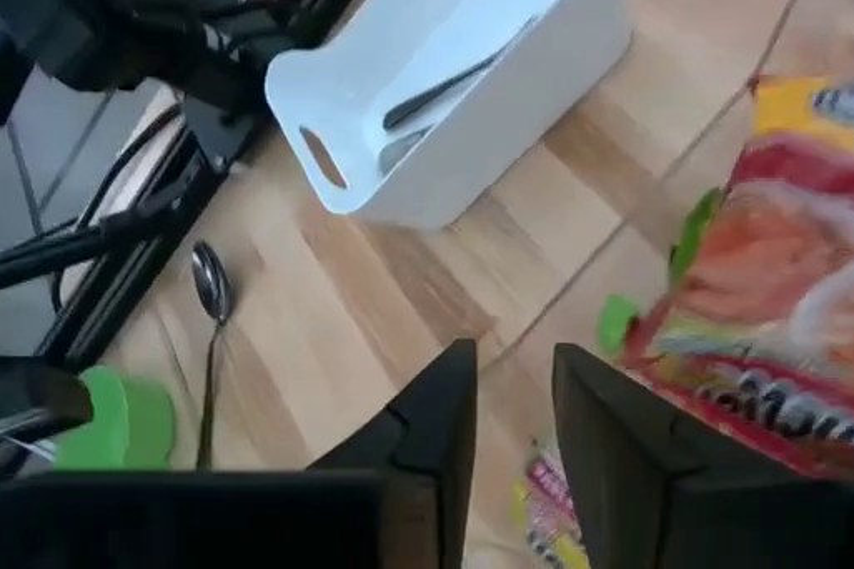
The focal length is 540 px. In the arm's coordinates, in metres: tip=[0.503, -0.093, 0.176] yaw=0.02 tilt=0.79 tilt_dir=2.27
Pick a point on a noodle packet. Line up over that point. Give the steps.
Noodle packet: at (816, 338)
Where the gripper would land: (694, 385)
Gap right in the picture ≈ 0.052 m
Gap up in the picture ≈ 0.007 m
Picture right, in the arm's axes = (cos(yaw), sin(yaw)) = (cos(0.02), sin(0.02)) = (1.000, 0.020)
Picture up, in the arm's axes = (-sin(yaw), cos(yaw)) = (-0.020, 1.000)
Move = gap right × picture right + gap up × picture up = 0.052 × (1.000, 0.020) + 0.007 × (-0.020, 1.000) = (0.052, 0.008) m
New position = tip + move = (0.503, -0.093) + (0.052, 0.008) = (0.555, -0.085) m
Length of the move = √(0.052² + 0.008²) = 0.053 m
Lined up to begin with (within 0.02 m)? 0.053 ≥ 0.02, so no
